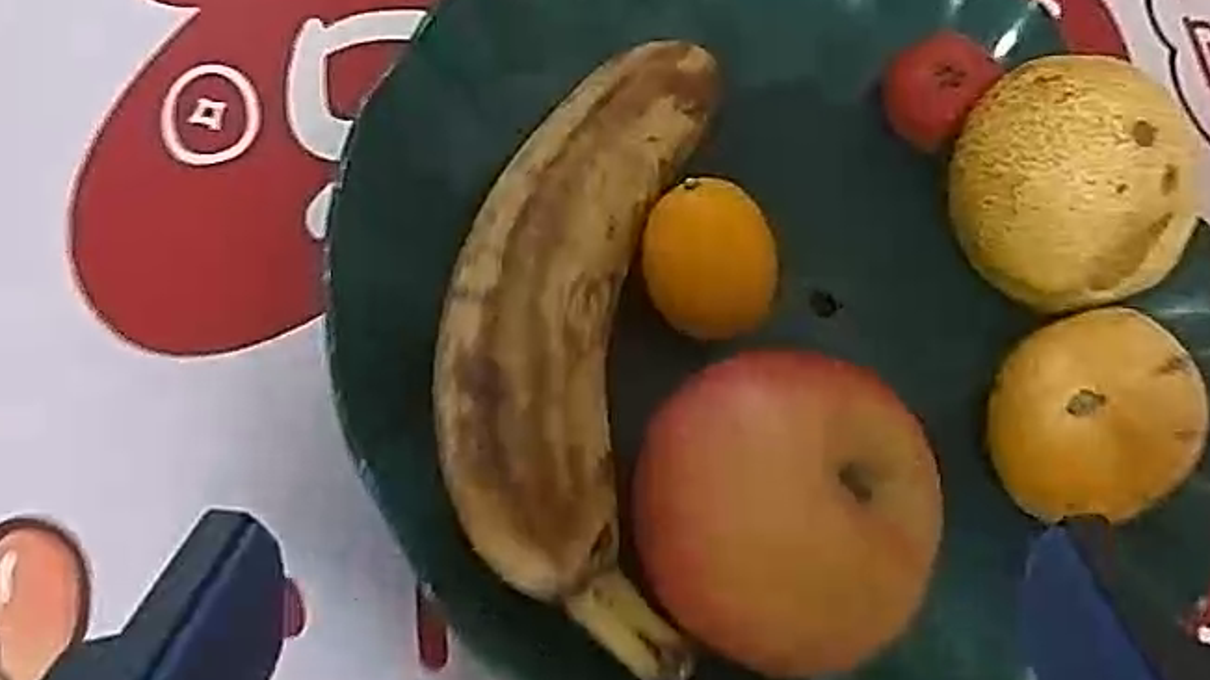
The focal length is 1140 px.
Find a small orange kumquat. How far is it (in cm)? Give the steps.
Position in the image: (709, 257)
Endpoints: (638, 260), (777, 260)
Span in pixels = 777 - 638 = 139 px
True span ~ 3.1 cm
Depth = focal length * true span / span in pixels = 1140 * 3.1 / 139 = 25.4 cm
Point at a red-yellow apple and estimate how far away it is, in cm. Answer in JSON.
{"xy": [792, 511], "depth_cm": 20.0}
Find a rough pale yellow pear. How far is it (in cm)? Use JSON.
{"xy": [1071, 183], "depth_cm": 24.7}
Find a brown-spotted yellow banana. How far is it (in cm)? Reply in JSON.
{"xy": [547, 313], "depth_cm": 22.8}
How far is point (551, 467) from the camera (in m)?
0.212
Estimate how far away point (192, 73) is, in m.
0.278
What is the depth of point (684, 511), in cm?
20.5
